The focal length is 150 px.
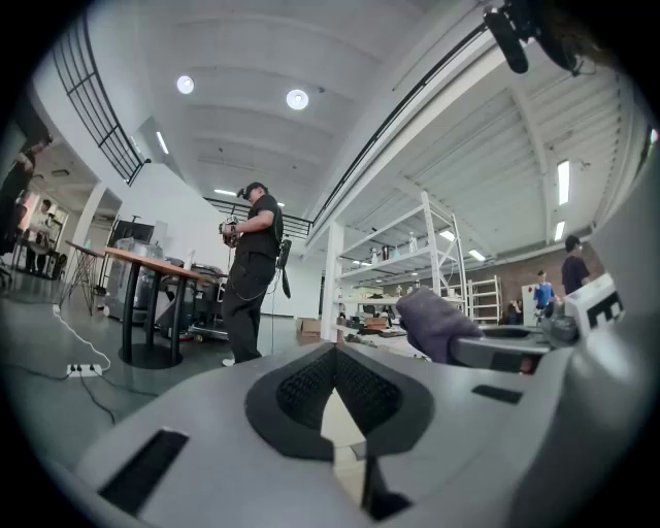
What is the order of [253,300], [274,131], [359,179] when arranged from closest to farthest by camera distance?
[253,300] < [359,179] < [274,131]

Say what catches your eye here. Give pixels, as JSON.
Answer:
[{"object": "bin", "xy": [340, 418]}]

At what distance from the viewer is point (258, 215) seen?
1.140 metres

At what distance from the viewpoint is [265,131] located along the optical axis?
3861 millimetres

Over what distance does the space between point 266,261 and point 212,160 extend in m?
6.973

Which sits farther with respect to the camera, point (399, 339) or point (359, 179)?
point (359, 179)

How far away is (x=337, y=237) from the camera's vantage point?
3150 mm

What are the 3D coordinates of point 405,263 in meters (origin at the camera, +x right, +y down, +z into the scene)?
(0.821, -0.029, 1.635)

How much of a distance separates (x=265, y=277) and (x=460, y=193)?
10.865ft

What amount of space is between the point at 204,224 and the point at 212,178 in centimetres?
484.7

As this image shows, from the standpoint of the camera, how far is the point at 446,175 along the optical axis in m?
1.916

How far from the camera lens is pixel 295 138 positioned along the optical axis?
4221 millimetres

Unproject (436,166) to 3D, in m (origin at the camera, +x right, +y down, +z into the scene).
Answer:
(1.544, -1.472, 1.806)

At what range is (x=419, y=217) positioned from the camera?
1.441 m

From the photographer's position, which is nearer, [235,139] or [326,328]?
[326,328]

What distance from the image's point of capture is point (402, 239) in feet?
6.604

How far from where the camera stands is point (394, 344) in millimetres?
1319

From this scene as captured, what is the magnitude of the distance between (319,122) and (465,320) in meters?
5.659
